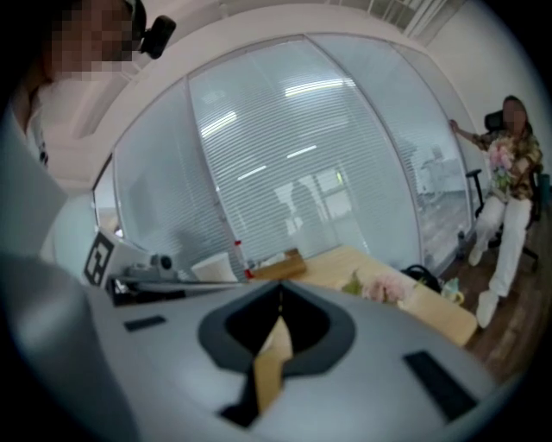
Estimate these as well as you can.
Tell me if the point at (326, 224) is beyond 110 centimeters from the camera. no
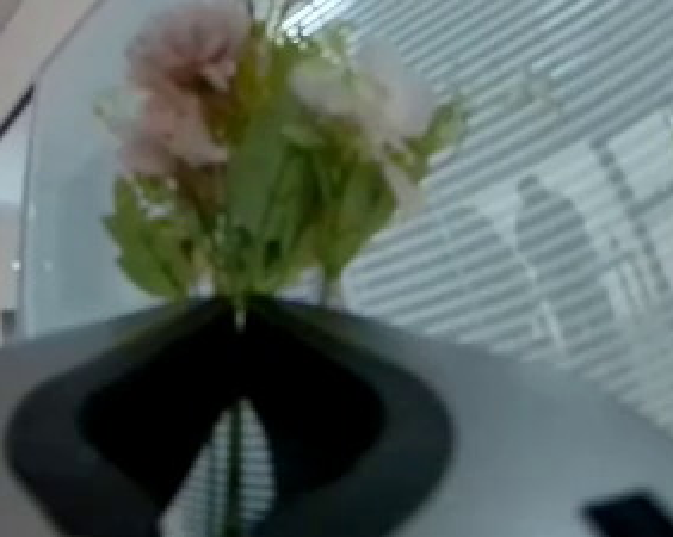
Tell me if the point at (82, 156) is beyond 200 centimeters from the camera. no
